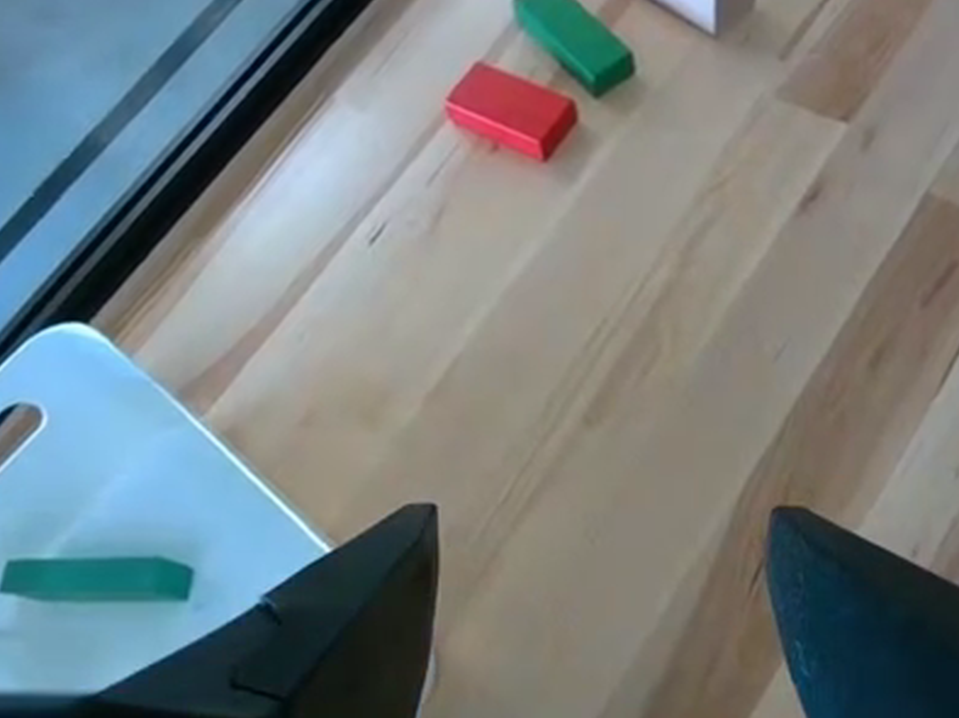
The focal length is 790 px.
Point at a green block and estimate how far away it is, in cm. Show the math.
Location: (96, 580)
Endpoints: (1, 581), (190, 578)
Apparent size = √((190 - 1)² + (581 - 578)²) = 189 px
True size ≈ 7.7 cm
Depth = focal length × true size / apparent size = 790 × 7.7 / 189 = 32.2 cm
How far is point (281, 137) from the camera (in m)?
0.425
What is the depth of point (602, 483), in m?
0.318
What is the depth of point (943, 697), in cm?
7.0
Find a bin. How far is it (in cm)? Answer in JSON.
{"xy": [54, 490], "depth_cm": 33.5}
